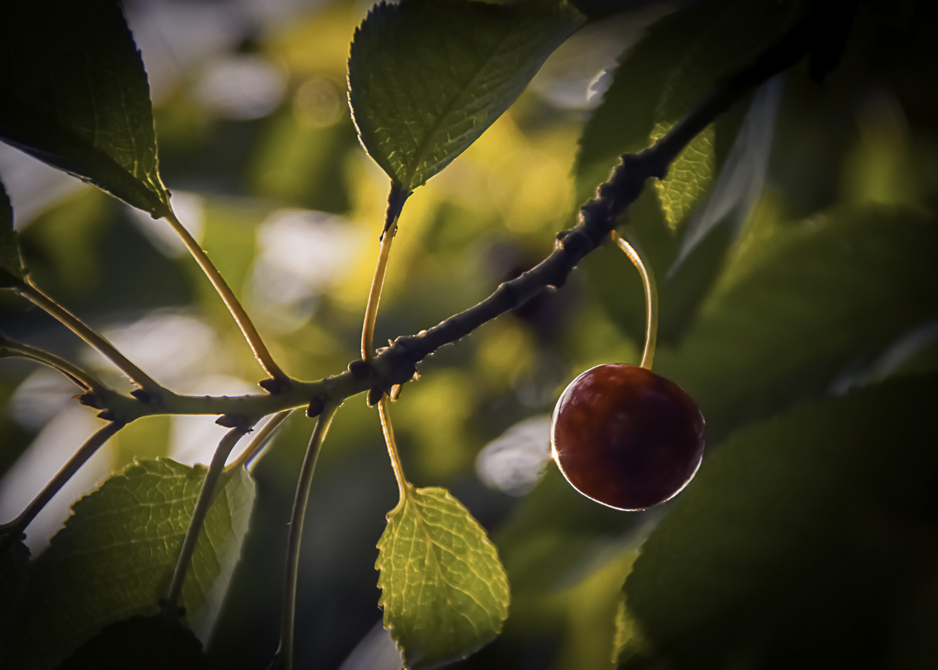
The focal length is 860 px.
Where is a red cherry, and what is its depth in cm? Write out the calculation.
Pixel: (626, 437)
Endpoints: (554, 409), (699, 463)
Apparent size = sqrt((699 - 554)^2 + (463 - 409)^2) = 155 px
Physical size: about 2.0 cm
Depth = focal length * physical size / apparent size = 860 * 2.0 / 155 = 11.1 cm
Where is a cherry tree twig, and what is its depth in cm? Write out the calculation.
Pixel: (505, 293)
Endpoints: (123, 417), (815, 40)
Apparent size = sqrt((815 - 123)^2 + (417 - 40)^2) = 788 px
Physical size: about 9.8 cm
Depth = focal length * physical size / apparent size = 860 * 9.8 / 788 = 10.7 cm
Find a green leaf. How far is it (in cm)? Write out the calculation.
Pixel: (439, 579)
Endpoints: (424, 489), (452, 660)
Apparent size = sqrt((452 - 424)^2 + (660 - 489)^2) = 173 px
Physical size: about 2.4 cm
Depth = focal length * physical size / apparent size = 860 * 2.4 / 173 = 11.9 cm
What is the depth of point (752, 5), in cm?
11.2
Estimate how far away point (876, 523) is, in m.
0.086
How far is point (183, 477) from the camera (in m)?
0.117
